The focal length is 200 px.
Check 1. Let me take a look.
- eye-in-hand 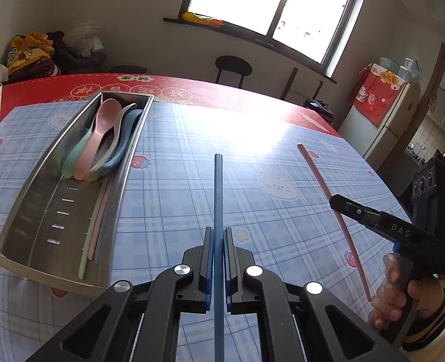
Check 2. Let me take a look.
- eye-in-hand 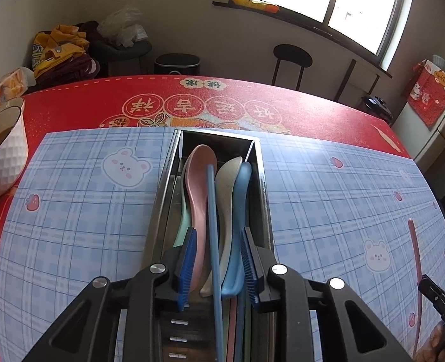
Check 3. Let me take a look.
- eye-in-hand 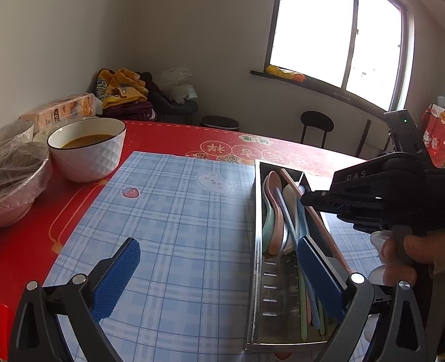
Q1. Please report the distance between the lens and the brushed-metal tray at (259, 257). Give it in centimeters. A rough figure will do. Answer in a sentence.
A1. The distance from the camera to the brushed-metal tray at (259, 257) is 16 cm.

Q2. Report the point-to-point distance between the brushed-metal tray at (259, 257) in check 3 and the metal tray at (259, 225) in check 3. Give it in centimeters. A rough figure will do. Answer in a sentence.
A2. The distance of the brushed-metal tray at (259, 257) in check 3 from the metal tray at (259, 225) in check 3 is about 4 cm.

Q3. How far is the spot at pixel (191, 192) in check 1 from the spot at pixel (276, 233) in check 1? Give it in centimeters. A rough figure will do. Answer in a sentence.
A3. The segment joining the spot at pixel (191, 192) in check 1 and the spot at pixel (276, 233) in check 1 has a length of 10 cm.

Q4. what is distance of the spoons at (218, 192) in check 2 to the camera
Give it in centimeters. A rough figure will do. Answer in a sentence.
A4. From the lens, the spoons at (218, 192) in check 2 is about 19 cm away.

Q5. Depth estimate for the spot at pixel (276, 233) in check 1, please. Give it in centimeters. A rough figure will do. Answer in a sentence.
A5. The spot at pixel (276, 233) in check 1 is at a depth of 21 cm.

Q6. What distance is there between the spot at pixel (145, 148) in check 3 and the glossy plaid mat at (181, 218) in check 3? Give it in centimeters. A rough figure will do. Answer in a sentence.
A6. The real-world distance between the spot at pixel (145, 148) in check 3 and the glossy plaid mat at (181, 218) in check 3 is approximately 22 cm.

